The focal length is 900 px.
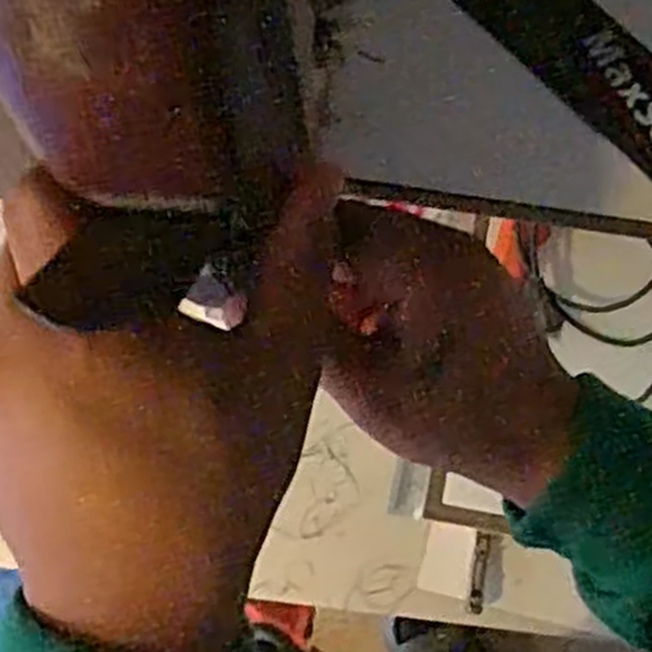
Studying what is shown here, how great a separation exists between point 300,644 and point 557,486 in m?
0.938

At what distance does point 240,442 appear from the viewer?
251mm

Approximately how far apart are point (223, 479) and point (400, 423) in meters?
0.100

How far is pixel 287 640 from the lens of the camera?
3.917ft

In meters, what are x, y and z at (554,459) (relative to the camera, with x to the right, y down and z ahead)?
(0.087, 0.051, 0.337)

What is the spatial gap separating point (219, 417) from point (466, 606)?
2.213 ft

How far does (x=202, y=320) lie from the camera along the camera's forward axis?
0.248 meters

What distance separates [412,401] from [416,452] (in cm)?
1.9

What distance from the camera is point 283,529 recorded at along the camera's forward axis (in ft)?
2.929

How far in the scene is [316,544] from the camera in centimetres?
90.3

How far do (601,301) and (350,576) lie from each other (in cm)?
37.2

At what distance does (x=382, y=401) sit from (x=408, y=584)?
61.2cm

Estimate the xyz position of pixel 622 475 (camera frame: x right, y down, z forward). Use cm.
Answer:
(11.5, 5.9, 34.2)

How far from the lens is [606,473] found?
34.1 cm

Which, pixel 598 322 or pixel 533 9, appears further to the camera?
pixel 598 322

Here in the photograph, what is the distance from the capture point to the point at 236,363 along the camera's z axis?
0.253 m

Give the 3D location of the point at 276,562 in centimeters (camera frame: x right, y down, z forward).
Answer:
(-4.5, 22.5, 88.0)

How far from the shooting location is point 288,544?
0.893 m

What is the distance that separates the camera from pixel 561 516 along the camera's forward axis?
336mm
